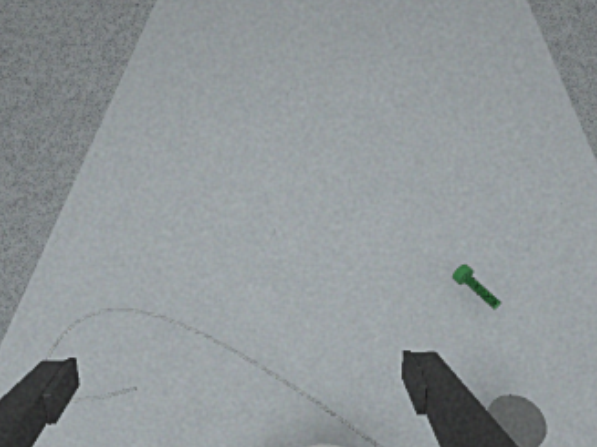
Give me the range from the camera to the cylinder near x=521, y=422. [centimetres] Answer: Maybe 34.3cm.
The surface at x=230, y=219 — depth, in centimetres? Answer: Maybe 58.6cm.
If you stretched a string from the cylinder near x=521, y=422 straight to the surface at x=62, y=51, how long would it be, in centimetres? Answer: Approximately 236.7cm.
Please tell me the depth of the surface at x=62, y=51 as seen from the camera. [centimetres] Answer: I'd say 222.2cm.
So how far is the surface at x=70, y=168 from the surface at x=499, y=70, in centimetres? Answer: Roughly 145.3cm.
